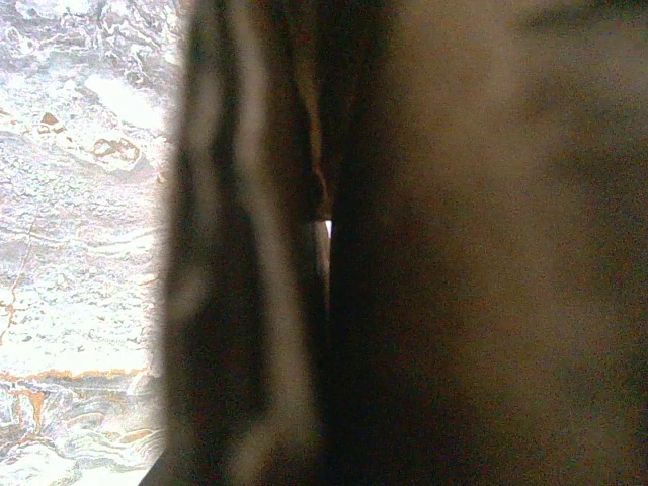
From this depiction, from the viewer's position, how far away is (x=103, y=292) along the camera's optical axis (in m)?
0.196

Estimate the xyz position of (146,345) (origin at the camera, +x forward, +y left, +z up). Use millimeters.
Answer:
(212, 98, -55)

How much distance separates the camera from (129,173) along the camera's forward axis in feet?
0.660

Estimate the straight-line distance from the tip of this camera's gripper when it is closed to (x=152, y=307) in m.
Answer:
0.154

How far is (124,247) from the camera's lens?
0.662ft

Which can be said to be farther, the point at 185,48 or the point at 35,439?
the point at 185,48

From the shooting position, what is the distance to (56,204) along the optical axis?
0.592 ft

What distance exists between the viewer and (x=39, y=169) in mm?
176

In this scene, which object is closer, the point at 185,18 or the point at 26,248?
the point at 26,248

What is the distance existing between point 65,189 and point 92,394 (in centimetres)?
10.1

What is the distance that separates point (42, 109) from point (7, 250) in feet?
0.209

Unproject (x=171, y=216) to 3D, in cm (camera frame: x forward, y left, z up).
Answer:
(21.7, 8.6, 1.5)

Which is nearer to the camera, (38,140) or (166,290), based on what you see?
(38,140)

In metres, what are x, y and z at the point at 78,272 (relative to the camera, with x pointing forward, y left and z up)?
(0.189, 0.120, -0.014)

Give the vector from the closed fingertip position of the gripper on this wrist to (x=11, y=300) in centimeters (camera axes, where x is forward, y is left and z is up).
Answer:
(7.9, 14.0, 1.0)

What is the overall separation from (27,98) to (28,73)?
0.011 metres

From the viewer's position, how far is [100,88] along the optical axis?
0.190 metres

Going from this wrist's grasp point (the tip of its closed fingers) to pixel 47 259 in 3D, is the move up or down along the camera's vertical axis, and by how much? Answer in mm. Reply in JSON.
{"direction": "up", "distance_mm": 28}

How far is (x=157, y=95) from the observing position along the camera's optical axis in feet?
0.683

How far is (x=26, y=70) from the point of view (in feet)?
0.559

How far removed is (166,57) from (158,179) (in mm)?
65

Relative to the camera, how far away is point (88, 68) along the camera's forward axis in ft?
0.610

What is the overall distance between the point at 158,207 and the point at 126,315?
0.059 m

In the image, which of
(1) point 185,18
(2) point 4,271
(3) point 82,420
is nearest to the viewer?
(2) point 4,271

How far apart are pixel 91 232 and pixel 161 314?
0.184 feet

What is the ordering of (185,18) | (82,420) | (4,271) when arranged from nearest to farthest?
(4,271) < (82,420) < (185,18)
